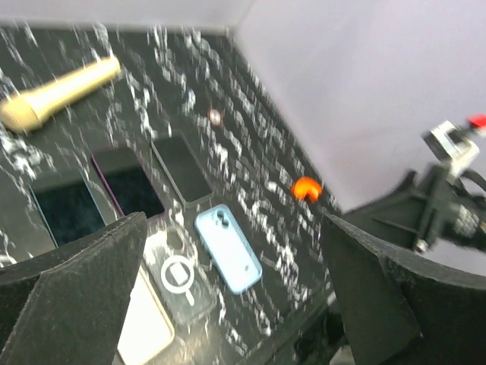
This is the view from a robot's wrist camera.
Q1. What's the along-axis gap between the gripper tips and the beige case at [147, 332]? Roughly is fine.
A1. around 3 centimeters

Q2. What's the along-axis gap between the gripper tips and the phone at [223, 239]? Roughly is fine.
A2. around 20 centimeters

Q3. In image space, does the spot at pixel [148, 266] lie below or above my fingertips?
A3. below

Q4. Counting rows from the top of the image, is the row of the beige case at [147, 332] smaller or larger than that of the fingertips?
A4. larger

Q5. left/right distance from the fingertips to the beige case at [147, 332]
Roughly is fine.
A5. left by 13 centimeters

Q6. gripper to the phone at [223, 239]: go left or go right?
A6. left

